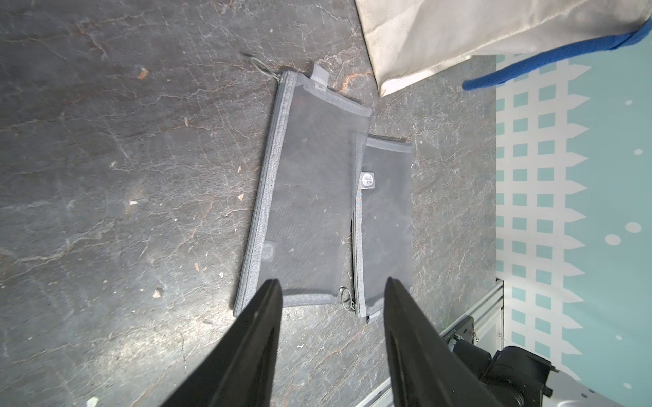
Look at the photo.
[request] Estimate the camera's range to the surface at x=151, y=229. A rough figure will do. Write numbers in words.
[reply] Eighteen centimetres
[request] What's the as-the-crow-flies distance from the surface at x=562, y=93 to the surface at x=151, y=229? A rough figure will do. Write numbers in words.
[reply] Eighty centimetres
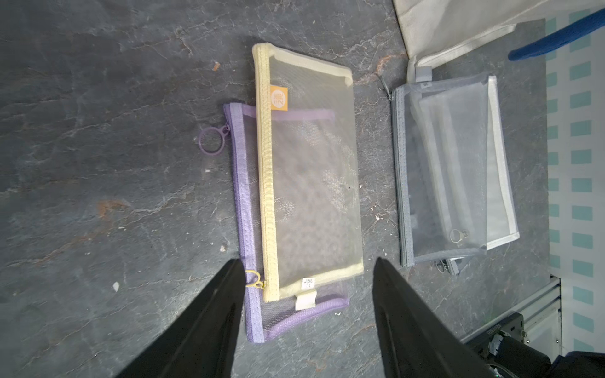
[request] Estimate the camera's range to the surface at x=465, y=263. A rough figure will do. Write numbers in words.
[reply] Thirty-four centimetres
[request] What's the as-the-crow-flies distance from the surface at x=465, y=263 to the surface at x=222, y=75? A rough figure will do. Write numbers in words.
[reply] Forty-two centimetres
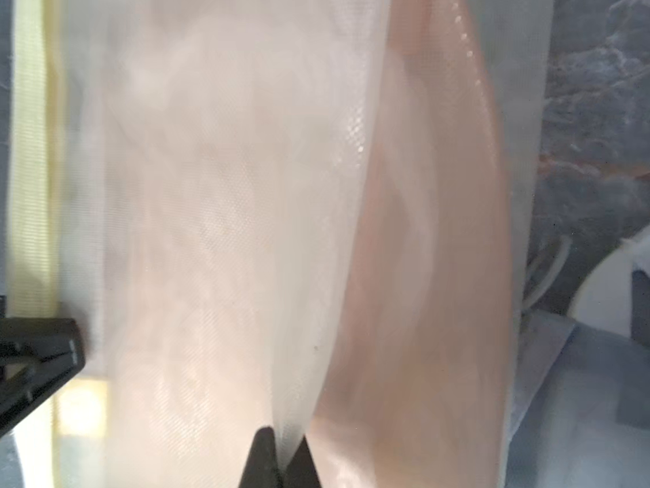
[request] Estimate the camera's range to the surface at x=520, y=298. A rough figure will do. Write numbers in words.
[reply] Twelve centimetres
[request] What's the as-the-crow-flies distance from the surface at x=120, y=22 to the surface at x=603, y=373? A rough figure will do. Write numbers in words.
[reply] Seventeen centimetres
